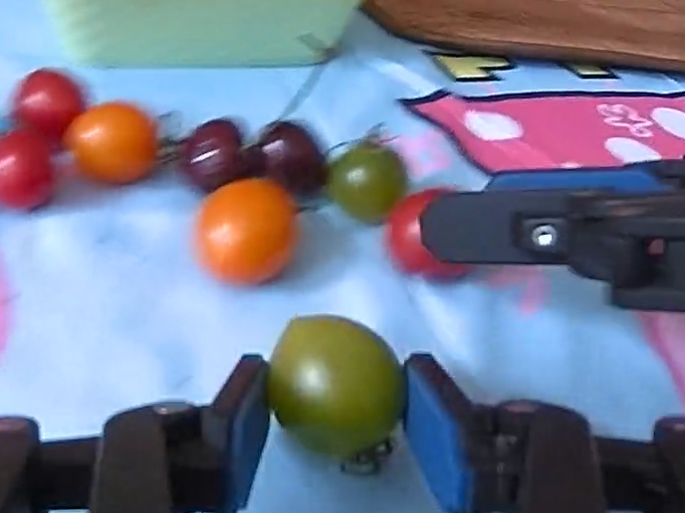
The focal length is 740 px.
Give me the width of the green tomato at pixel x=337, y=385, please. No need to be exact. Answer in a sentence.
A grasp on the green tomato at pixel x=337, y=385 requires a jaw opening of about 3 cm.
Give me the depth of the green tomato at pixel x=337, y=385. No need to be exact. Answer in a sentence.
In camera coordinates, the green tomato at pixel x=337, y=385 has a depth of 14 cm.
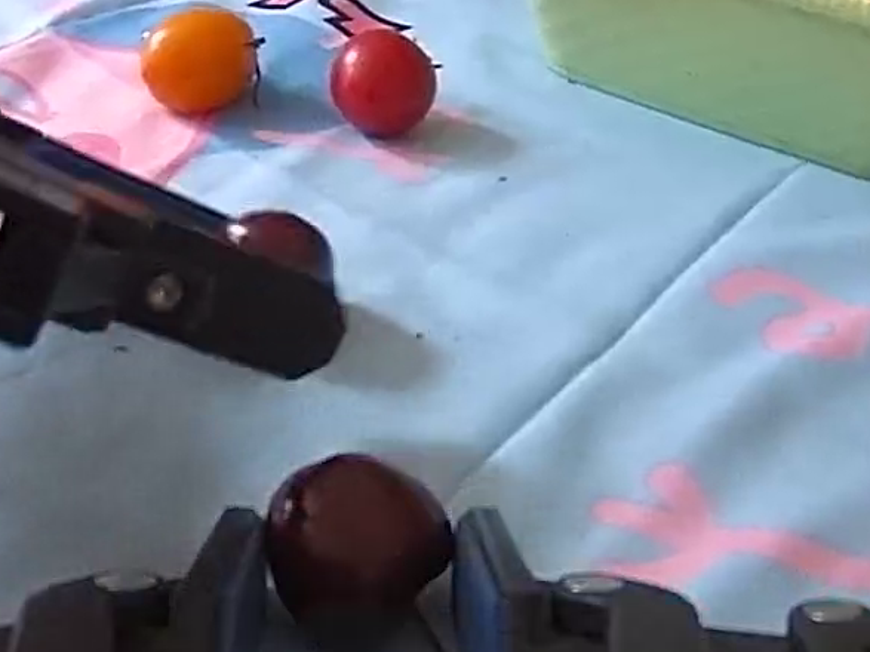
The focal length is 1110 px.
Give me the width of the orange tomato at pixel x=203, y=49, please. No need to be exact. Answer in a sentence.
A grasp on the orange tomato at pixel x=203, y=49 requires a jaw opening of about 3 cm.
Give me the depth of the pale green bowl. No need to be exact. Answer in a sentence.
In camera coordinates, the pale green bowl has a depth of 28 cm.
